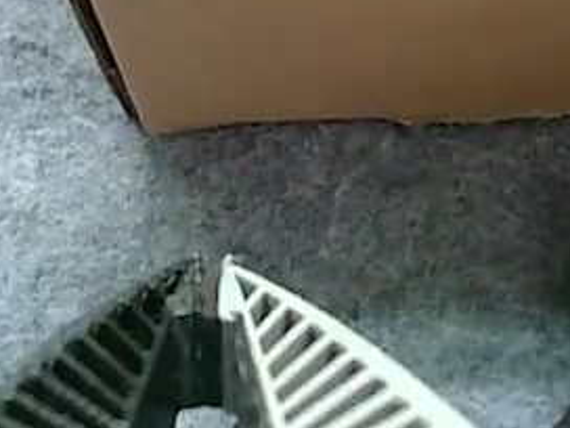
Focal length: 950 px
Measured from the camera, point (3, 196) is 0.164 meters away.
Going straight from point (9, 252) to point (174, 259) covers 0.028 meters.
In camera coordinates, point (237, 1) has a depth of 0.128 meters.
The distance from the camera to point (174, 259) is 0.160 meters.
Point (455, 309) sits 0.158 meters from the camera.
